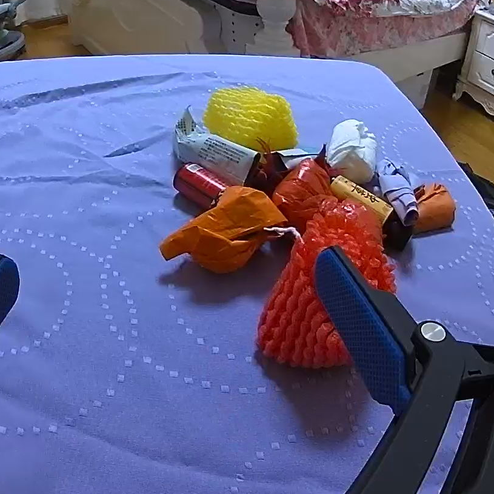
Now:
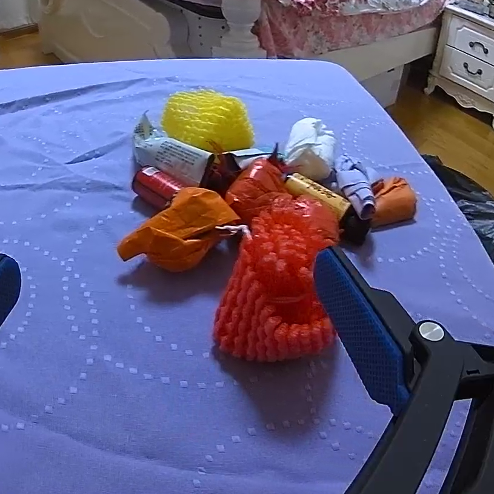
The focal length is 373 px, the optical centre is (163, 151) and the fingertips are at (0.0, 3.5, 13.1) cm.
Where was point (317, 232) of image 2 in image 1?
[370, 237]
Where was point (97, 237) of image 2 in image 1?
[137, 234]
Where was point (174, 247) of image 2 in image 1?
[221, 248]
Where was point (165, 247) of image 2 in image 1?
[211, 247]
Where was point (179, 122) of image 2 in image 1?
[223, 119]
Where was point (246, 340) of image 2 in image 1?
[293, 346]
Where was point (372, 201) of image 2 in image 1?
[415, 207]
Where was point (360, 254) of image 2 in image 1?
[400, 261]
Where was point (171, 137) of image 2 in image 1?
[214, 133]
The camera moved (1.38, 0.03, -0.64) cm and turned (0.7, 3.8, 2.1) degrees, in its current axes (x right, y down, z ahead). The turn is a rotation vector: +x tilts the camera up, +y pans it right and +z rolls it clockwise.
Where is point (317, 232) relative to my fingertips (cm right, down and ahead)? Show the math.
In image 1: (370, 237)
Lens distortion: too large to triangulate
Depth ≈ 15.7 cm
Right of the camera ≈ 7.0 cm
Down from the camera ≈ 3.7 cm
Offset = (right, down, depth) - fingertips = (7.0, 3.7, 15.7) - (0.0, 3.5, 13.1) = (7.0, 0.2, 2.6) cm
Between the fingers? no
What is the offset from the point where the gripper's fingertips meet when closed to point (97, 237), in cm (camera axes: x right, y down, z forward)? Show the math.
In image 1: (137, 234)
Lens distortion: too large to triangulate
Depth ≈ 24.2 cm
Right of the camera ≈ -4.4 cm
Down from the camera ≈ 5.8 cm
Offset = (right, down, depth) - fingertips = (-4.4, 5.8, 24.2) - (0.0, 3.5, 13.1) = (-4.4, 2.3, 11.1) cm
Between the fingers? no
